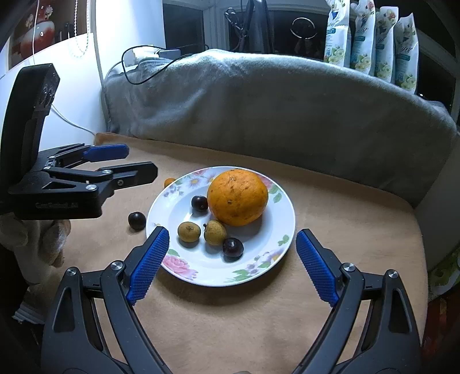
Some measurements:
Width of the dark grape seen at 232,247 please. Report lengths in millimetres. approximately 22 mm
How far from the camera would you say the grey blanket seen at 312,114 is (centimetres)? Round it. approximately 22 cm
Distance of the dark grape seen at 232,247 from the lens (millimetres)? approximately 177 mm
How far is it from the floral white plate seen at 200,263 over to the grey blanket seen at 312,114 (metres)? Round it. approximately 0.24 m
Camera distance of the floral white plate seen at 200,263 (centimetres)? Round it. approximately 17 cm
